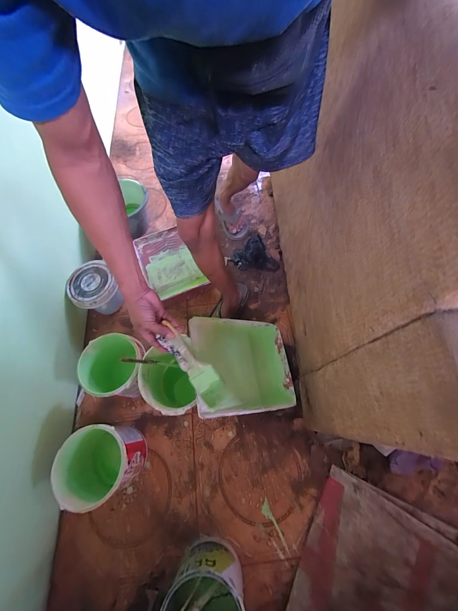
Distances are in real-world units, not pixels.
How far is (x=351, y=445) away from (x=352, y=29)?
1.047 m

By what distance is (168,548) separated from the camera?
714 millimetres

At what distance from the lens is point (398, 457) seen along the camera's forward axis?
0.749 meters

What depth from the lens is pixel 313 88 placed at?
1.714 feet

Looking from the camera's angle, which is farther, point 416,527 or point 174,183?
point 416,527

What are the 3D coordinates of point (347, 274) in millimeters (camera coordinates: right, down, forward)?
(247, -64, 506)

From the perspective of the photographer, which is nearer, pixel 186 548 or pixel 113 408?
pixel 186 548

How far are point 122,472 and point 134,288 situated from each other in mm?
500

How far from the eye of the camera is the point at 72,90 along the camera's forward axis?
226mm

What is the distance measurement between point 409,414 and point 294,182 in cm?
78.1

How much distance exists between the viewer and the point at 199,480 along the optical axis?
2.518 feet

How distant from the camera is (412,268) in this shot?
1.109 ft

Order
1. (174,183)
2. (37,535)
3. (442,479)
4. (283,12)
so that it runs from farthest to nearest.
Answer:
(442,479) > (37,535) > (174,183) > (283,12)

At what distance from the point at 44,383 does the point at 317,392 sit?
80.9 centimetres

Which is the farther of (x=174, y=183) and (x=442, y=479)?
(x=442, y=479)

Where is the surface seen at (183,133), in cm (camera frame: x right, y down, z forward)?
(-8.2, -30.8, 43.6)

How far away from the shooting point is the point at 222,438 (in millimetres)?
814

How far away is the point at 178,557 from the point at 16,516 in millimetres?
446

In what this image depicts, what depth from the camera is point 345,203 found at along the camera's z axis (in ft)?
1.684

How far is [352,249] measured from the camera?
1.600 feet

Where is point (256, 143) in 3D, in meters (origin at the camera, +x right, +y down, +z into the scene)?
(0.065, -0.384, 0.578)

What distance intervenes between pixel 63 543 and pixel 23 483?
25.7 cm

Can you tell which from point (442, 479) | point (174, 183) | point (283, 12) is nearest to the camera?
point (283, 12)
